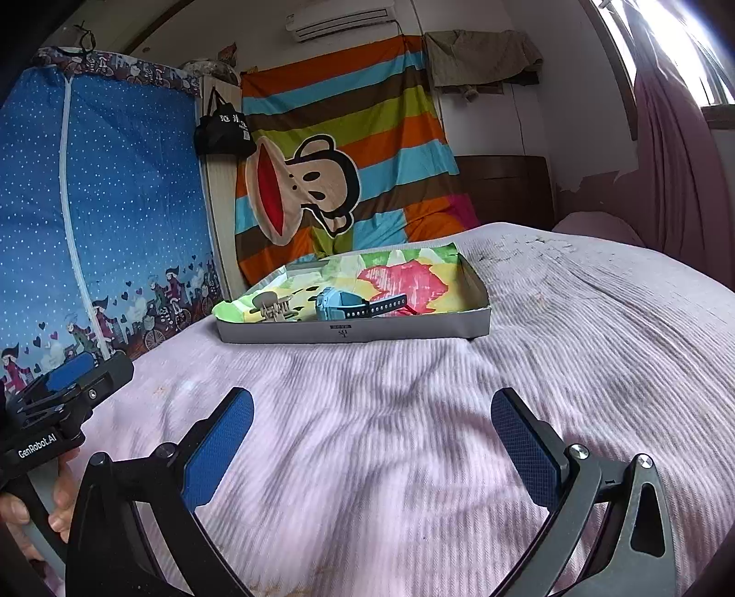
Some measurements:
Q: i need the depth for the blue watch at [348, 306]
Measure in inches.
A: 13.5
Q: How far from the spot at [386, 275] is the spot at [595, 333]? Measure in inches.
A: 13.7
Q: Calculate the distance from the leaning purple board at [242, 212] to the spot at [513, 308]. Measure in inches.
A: no leaning purple board visible
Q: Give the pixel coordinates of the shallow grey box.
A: [353, 333]
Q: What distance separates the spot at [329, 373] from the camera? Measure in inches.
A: 10.6
